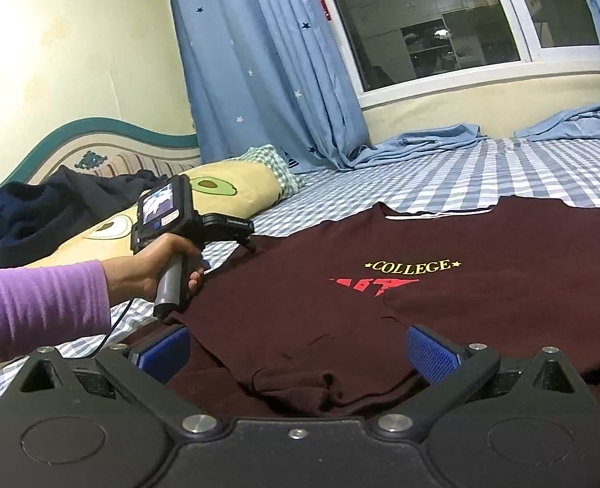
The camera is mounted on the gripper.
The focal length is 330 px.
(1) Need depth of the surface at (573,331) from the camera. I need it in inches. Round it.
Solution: Approx. 6 inches.
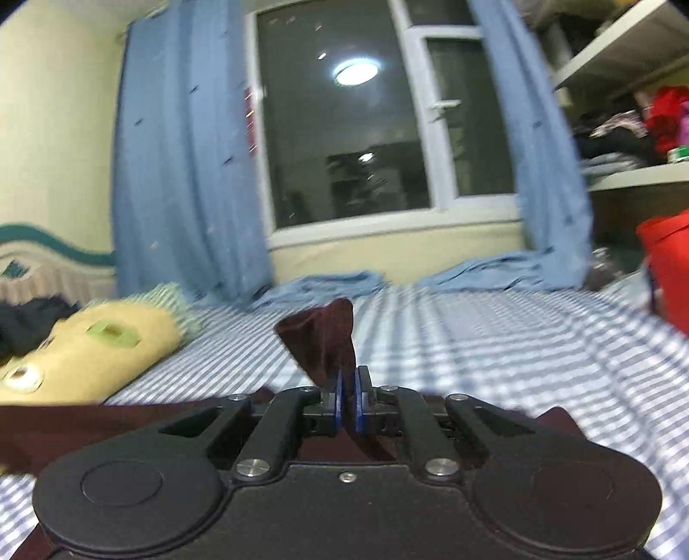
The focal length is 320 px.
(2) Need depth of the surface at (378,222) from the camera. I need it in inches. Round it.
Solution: Approx. 54 inches.
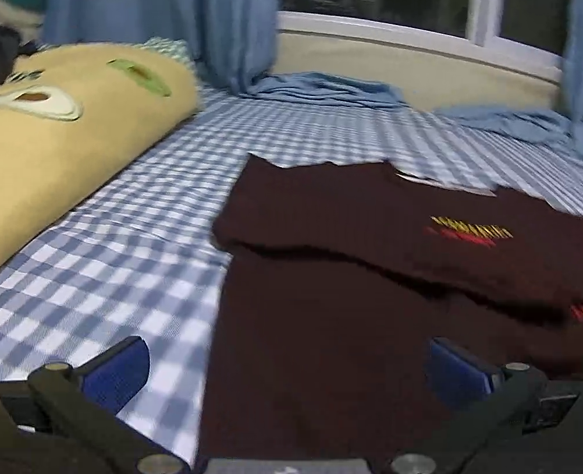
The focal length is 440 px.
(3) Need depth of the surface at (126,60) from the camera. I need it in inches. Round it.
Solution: Approx. 30 inches.
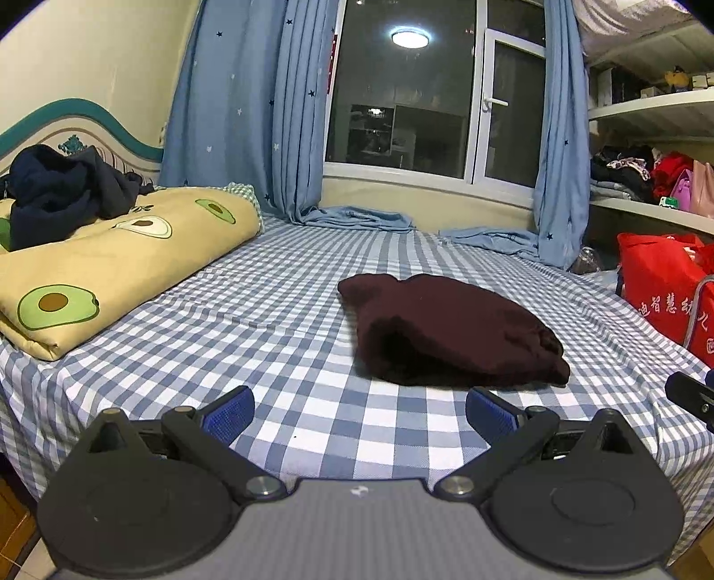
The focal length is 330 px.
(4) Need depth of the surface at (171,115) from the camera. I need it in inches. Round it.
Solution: Approx. 55 inches.
